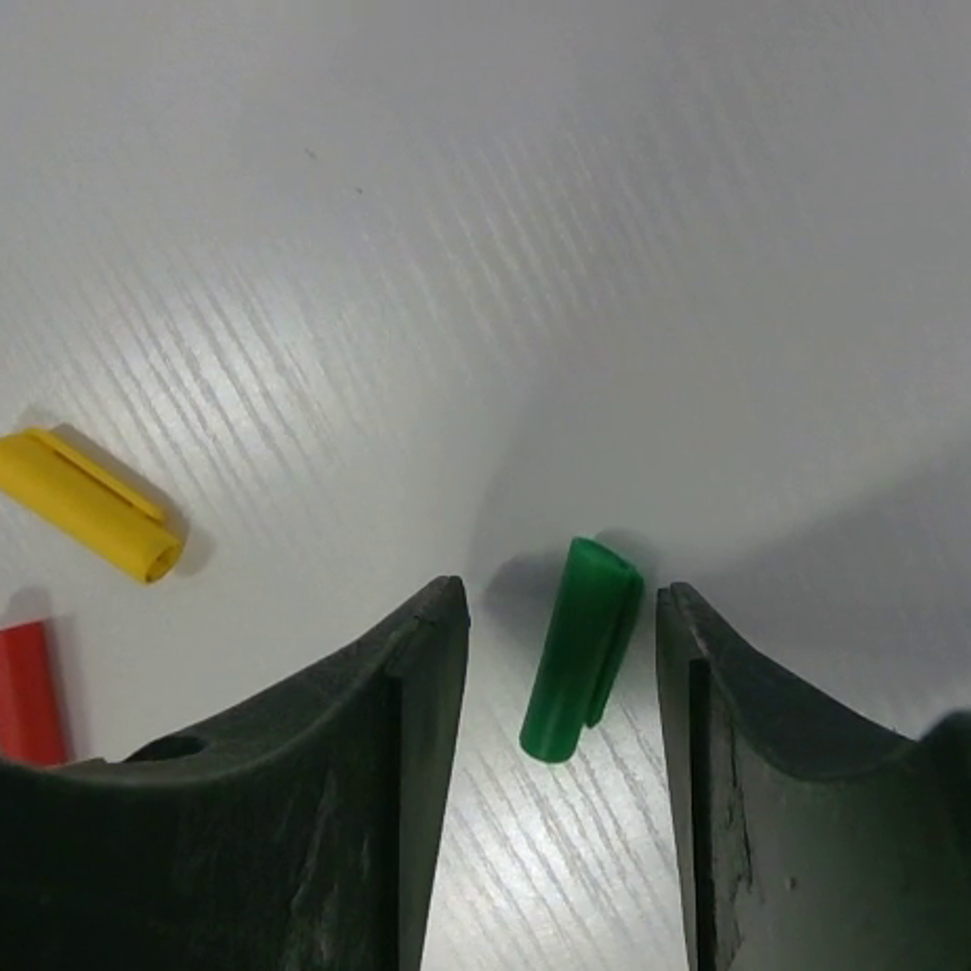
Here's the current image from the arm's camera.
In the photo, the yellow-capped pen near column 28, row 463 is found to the left of the gripper.
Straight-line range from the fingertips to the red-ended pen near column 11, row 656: 5 inches.
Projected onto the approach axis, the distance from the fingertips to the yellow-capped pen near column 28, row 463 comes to 1 inch.
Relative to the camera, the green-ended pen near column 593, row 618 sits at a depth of 6 inches.
